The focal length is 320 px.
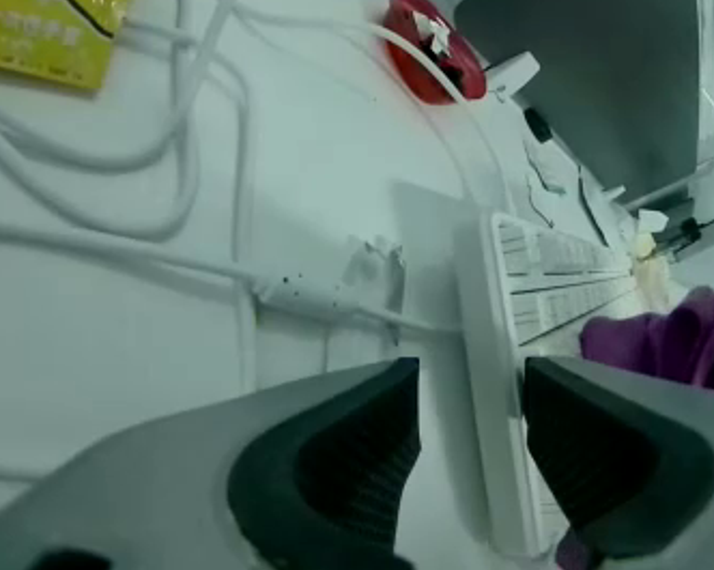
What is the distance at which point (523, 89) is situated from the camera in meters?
0.295

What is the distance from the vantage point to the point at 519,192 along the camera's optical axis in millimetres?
247

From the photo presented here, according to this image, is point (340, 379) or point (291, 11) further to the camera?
point (291, 11)

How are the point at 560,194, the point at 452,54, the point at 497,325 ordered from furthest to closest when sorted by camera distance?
the point at 560,194 → the point at 452,54 → the point at 497,325

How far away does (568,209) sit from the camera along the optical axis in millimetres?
340

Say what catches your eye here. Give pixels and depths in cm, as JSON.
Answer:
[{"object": "cloth", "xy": [687, 336], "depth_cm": 7.5}]

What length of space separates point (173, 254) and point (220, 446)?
0.158 ft

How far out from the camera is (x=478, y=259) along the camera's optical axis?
0.113 m

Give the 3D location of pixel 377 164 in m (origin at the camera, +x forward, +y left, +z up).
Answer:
(0.145, -0.008, 0.055)

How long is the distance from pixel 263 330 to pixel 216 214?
35mm

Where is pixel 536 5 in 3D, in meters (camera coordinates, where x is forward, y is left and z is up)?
(0.187, -0.144, 0.248)

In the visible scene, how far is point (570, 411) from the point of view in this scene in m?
0.066

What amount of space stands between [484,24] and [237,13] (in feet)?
0.762

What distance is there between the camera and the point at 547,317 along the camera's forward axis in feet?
0.396

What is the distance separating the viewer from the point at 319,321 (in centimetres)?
10.8

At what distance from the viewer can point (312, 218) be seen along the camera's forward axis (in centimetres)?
11.8

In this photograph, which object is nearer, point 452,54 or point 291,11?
point 291,11

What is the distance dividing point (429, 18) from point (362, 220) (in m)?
0.170
